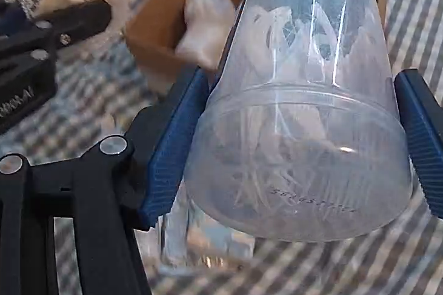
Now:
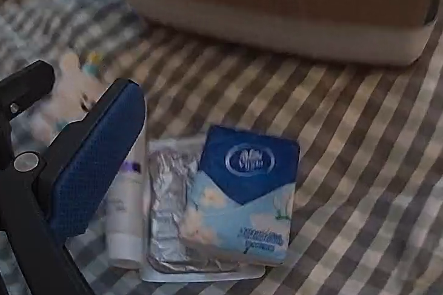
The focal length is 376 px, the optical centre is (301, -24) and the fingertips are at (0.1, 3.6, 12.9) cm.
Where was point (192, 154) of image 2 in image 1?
[194, 193]
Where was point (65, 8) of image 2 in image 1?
[97, 79]
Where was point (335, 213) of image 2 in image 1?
[285, 237]
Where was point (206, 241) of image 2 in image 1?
[203, 245]
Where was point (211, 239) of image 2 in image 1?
[205, 244]
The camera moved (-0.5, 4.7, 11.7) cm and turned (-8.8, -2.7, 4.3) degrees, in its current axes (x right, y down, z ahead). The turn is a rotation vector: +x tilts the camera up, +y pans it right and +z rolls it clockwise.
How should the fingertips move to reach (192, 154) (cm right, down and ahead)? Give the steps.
Same point in image 1: (194, 193)
Lens distortion: too large to triangulate
Estimated depth: about 20.4 cm
Right of the camera: about -6.7 cm
Down from the camera: about 10.9 cm
Offset = (right, down, depth) - fingertips = (-6.7, 10.9, 20.4) - (0.1, 3.6, 12.9) = (-6.8, 7.3, 7.5) cm
If I closed now, would that point be between the fingertips? no
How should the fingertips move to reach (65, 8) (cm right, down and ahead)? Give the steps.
Same point in image 1: (97, 79)
Lens distortion: large, but it mostly cancels out here
Without the rotation = (97, 79) rotated by (8.8, 2.7, -4.3) degrees = (131, 31)
Parallax in x = 131 - 65 = 66 px
Pixels from centre = 131 - 301 = -170 px
Depth = (focal length * move right - pixels from centre * move ahead) / parallax = (376 * (-0.5) - (-170) * 11.7) / 66 = (-188 - (-1989)) / 66 = 1801 / 66 = 27.3 cm
Right of the camera: about -20.0 cm
Down from the camera: about 2.7 cm
Offset = (right, down, depth) - fingertips = (-20.0, 2.7, 27.3) - (0.1, 3.6, 12.9) = (-20.1, -0.9, 14.4) cm
If I closed now, would that point be between the fingertips? no
